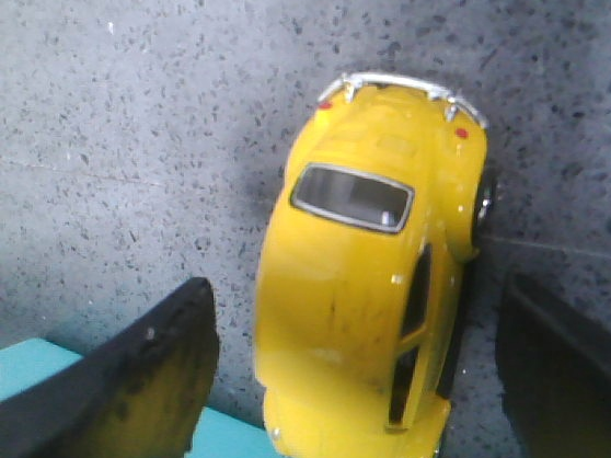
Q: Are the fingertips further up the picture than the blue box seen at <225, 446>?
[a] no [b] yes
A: b
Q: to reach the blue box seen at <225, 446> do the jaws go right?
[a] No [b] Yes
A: a
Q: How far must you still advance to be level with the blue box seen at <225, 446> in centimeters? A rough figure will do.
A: 3 cm
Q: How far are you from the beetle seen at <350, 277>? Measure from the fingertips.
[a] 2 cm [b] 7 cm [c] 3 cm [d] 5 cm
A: a
